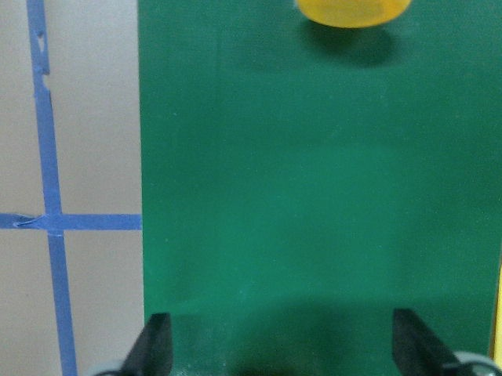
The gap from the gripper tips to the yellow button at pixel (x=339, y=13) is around 0.126 m.
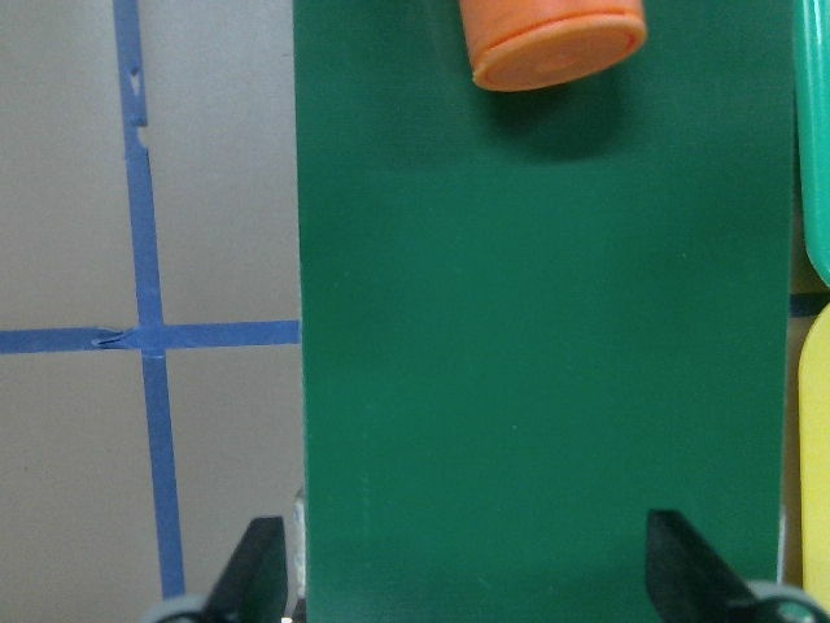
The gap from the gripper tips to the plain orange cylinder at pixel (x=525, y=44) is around 0.125 m.
